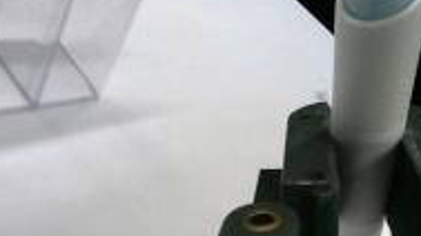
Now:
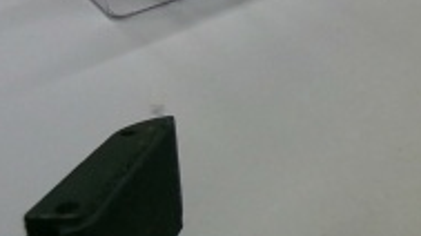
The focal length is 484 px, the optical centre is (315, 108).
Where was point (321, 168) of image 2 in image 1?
out of view
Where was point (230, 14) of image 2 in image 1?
[10, 154]
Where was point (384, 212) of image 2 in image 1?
out of view
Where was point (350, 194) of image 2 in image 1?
out of view
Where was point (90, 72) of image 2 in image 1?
out of view
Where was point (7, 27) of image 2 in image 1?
out of view
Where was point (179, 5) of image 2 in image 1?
out of view
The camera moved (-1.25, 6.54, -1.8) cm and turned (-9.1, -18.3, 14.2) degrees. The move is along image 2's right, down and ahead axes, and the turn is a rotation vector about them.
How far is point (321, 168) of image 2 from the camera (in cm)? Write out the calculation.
Same point in image 1: out of view, so can't triangulate
Depth ≈ 21.7 cm
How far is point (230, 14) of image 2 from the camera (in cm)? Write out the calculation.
Same point in image 1: (10, 154)
Lens distortion: small
With the camera's turn undone = (10, 154) rotated by (9.1, 18.3, -14.2) degrees = (204, 122)
Parallax in y = 122 - 14 = 108 px
Pixels from centre = 122 - 108 = 14 px
Depth = (focal length × move down - pixels from centre × move ahead) / parallax = (484 × 6.54 - 14 × (-1.8)) / 108 = (3165.36 - (-25.2)) / 108 = 3190.56 / 108 = 29.5 cm
